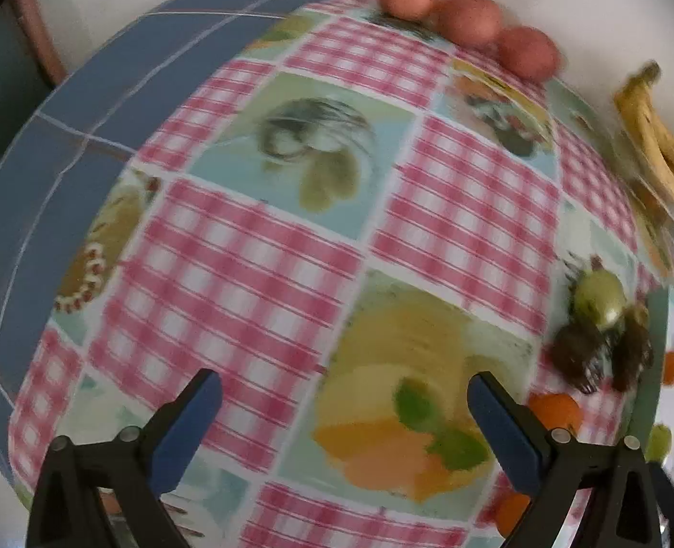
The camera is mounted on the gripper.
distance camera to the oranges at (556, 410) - 4.3 inches
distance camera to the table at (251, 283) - 5.6 inches
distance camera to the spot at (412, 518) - 4.4 inches
